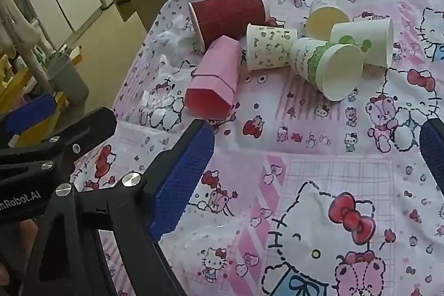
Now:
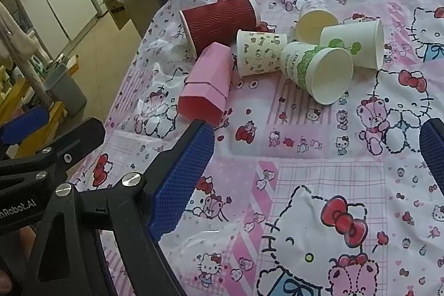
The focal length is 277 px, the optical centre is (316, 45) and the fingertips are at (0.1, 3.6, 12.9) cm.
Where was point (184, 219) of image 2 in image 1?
[188, 213]
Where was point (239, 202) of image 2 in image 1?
[246, 197]
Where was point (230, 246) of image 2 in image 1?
[236, 241]
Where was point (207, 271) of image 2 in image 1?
[211, 266]
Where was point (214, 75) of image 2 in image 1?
[222, 69]
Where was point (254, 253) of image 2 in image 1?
[260, 248]
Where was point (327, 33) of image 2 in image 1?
[337, 30]
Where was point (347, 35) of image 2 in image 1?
[358, 32]
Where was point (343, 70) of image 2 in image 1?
[353, 67]
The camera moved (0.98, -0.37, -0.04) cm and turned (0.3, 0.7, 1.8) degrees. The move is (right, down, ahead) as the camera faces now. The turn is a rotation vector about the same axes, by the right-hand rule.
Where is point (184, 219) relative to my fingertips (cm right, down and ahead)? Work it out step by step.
In image 1: (188, 213)
Lens distortion: too large to triangulate
Depth ~ 23.4 cm
Right of the camera ~ -14.6 cm
Down from the camera ~ 19.1 cm
From the fingertips = (right, down, depth) - fingertips = (-14.6, 19.1, 23.4) - (0.1, 3.6, 12.9) = (-14.7, 15.5, 10.5) cm
If I closed now, would that point be between the fingertips? no
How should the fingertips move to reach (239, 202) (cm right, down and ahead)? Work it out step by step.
In image 1: (246, 197)
Lens distortion: too large to triangulate
Depth ~ 25.8 cm
Right of the camera ~ -8.3 cm
Down from the camera ~ 17.1 cm
From the fingertips = (right, down, depth) - fingertips = (-8.3, 17.1, 25.8) - (0.1, 3.6, 12.9) = (-8.4, 13.5, 12.9) cm
If I closed now, would that point be between the fingertips? no
